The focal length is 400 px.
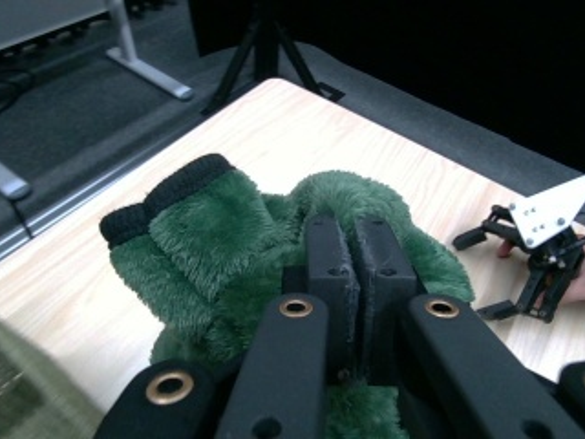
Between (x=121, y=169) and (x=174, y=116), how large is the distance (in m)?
0.339

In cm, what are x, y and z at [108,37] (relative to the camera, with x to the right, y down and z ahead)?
(-89.6, -89.0, 196.7)

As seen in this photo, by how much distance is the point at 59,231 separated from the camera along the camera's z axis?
0.484 m

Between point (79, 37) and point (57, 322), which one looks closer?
point (57, 322)

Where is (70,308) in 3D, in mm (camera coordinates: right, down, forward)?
(-234, 93, 426)

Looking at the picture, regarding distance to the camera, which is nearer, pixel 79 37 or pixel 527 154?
pixel 527 154

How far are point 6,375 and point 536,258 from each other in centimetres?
52.2

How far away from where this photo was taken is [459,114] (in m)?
1.598

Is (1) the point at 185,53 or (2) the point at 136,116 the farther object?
(1) the point at 185,53

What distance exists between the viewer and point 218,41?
164.2 cm

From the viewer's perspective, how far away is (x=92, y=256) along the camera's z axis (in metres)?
0.466

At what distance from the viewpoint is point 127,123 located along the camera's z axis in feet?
5.205

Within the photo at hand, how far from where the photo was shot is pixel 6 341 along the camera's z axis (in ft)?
0.945

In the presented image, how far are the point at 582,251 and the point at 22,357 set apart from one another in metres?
0.502

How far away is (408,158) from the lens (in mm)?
612

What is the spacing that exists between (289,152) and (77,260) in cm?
31.5

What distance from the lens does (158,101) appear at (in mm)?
1689

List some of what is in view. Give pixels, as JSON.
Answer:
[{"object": "fur", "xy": [223, 238]}, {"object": "black cuff", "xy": [163, 196]}]
